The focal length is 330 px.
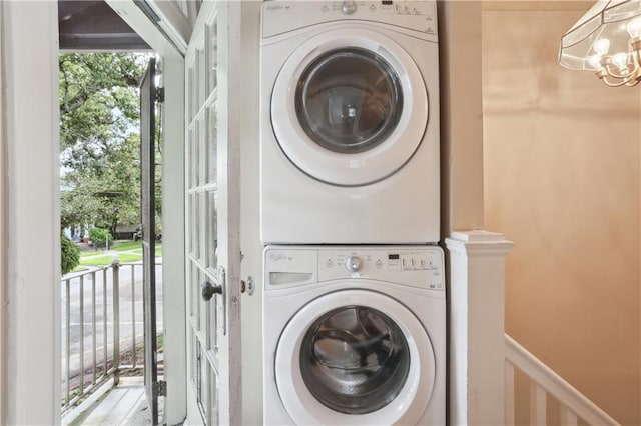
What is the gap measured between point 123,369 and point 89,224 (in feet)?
3.51

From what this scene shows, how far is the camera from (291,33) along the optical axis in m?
1.24

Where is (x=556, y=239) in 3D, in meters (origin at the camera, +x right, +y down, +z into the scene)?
(1.47, 0.17, 2.05)

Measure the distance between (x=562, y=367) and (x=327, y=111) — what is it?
2174mm

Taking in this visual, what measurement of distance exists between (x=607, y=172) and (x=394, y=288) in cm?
182

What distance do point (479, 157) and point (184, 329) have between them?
1612mm

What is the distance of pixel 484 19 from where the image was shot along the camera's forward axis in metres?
2.01

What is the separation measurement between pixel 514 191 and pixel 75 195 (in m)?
2.76

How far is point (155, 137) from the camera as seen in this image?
5.41 ft

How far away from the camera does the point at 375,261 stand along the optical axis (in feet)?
3.97

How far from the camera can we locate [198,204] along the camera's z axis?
141cm

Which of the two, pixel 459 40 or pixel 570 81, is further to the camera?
pixel 570 81

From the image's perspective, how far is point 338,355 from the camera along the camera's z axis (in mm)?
1297

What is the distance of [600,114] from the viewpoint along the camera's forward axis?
6.70ft

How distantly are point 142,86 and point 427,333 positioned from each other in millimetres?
1836

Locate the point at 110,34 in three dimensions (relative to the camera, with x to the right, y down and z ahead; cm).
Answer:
(-118, -101, 185)

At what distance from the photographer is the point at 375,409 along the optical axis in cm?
118

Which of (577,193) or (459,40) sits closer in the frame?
(459,40)

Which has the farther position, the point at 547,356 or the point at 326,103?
the point at 547,356

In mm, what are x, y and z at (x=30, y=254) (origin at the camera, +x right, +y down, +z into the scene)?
(-433, 62, 490)

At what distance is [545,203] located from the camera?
203 cm
